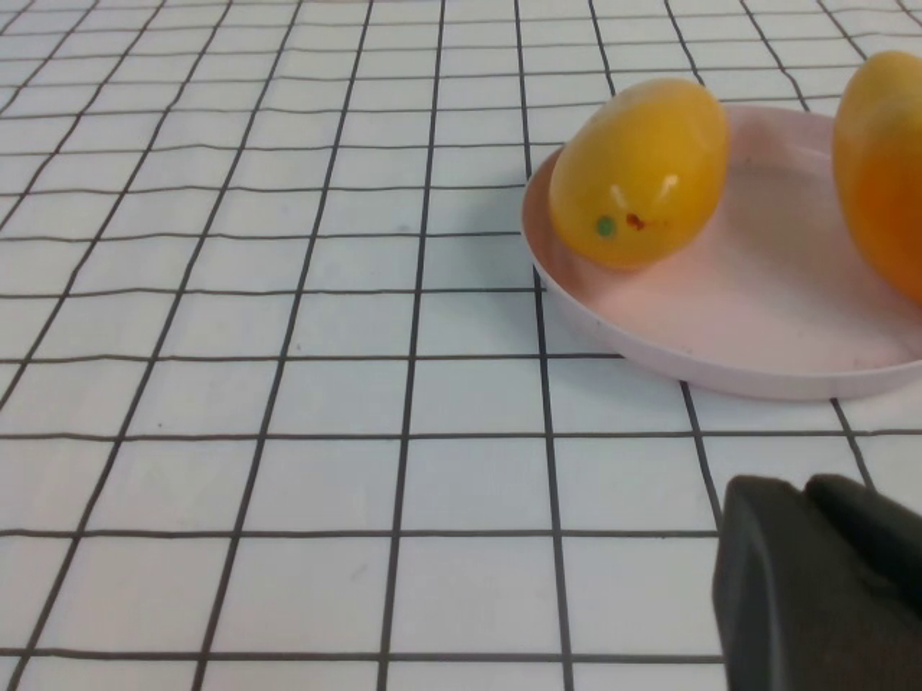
gripper aperture needed for the fruit at 638,179?
a. 5.8 centimetres
b. 17.6 centimetres
c. 10.1 centimetres
a. 5.8 centimetres
How far does the fruit at 638,179 lie from the point of view of this shot?
a. 15.2 centimetres
b. 29.8 centimetres
b. 29.8 centimetres
In this picture, how far from the camera is the pink plate?
a. 55.6 centimetres
b. 32.8 centimetres
c. 94.2 centimetres
d. 19.4 centimetres
b. 32.8 centimetres
